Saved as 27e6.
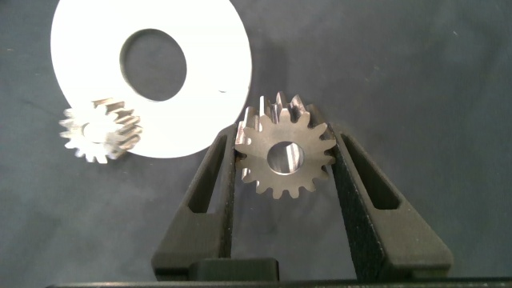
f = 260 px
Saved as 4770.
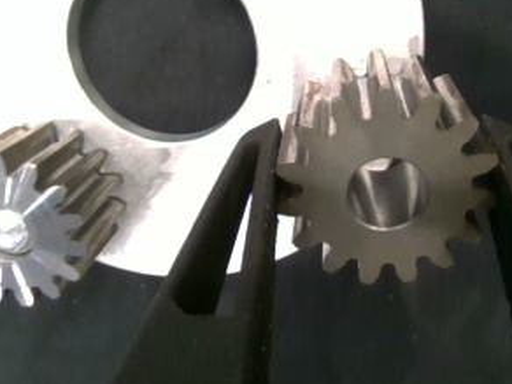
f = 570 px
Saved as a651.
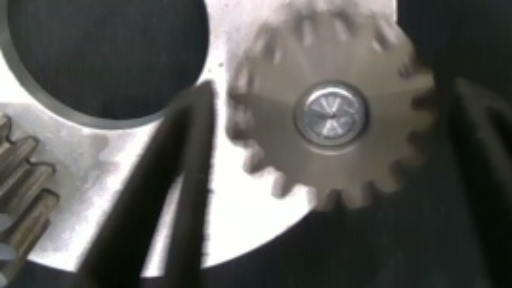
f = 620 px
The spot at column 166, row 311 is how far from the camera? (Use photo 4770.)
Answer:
7.9 centimeters
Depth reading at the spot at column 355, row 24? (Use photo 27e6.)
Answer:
18.2 centimeters
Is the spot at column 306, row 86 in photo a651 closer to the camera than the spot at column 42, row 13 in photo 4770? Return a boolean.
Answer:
true
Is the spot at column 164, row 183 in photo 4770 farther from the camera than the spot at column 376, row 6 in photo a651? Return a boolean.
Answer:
true
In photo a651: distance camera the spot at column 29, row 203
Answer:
15.2 centimeters
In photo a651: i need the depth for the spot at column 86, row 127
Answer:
15.6 centimeters
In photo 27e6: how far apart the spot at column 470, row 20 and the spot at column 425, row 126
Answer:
7.8 centimeters
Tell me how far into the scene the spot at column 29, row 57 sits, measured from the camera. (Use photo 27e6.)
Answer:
18.7 centimeters
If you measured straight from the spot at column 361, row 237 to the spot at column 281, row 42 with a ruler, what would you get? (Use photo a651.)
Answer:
7.4 centimeters
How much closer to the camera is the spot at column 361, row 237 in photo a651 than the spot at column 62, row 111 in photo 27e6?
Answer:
2.8 centimeters
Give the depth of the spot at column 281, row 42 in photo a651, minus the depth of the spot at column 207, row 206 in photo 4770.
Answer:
2.1 centimeters
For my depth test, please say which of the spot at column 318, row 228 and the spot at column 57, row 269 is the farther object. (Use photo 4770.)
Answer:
the spot at column 57, row 269
